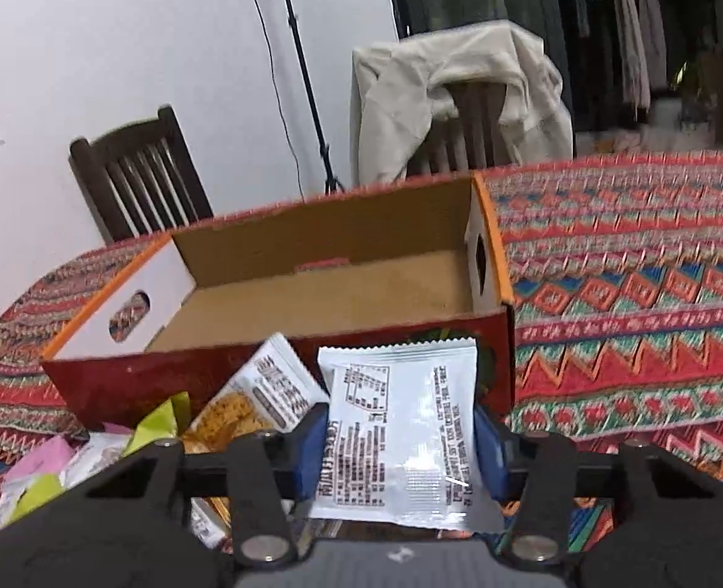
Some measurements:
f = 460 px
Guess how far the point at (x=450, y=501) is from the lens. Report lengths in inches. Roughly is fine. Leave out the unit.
4
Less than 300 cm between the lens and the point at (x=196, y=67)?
Yep
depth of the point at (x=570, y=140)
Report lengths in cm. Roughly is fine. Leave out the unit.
103
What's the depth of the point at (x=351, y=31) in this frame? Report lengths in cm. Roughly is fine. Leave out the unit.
164
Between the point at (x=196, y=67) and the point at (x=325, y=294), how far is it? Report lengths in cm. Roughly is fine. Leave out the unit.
123
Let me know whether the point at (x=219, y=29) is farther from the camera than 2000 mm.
Nope
